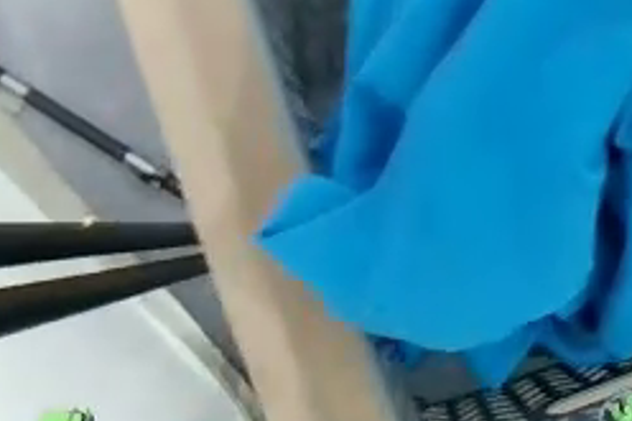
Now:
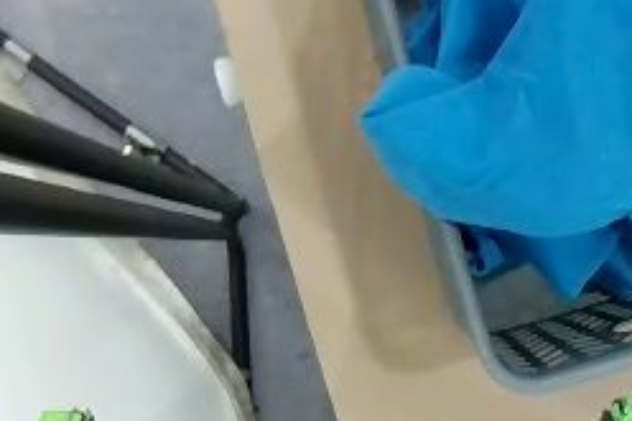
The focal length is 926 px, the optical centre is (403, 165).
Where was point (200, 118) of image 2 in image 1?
hidden
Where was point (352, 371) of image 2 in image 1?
out of view
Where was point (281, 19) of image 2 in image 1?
[212, 99]
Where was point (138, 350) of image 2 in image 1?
[144, 381]
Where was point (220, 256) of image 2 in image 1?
hidden
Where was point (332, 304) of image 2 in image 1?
[279, 381]
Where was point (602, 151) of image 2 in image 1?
[492, 269]
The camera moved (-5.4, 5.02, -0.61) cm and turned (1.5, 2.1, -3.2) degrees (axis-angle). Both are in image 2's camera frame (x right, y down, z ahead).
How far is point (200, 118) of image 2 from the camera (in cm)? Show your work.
Same point in image 1: hidden, so can't triangulate
Depth ≈ 137.6 cm
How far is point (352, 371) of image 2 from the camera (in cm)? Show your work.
Same point in image 1: out of view, so can't triangulate
Depth ≈ 48.6 cm
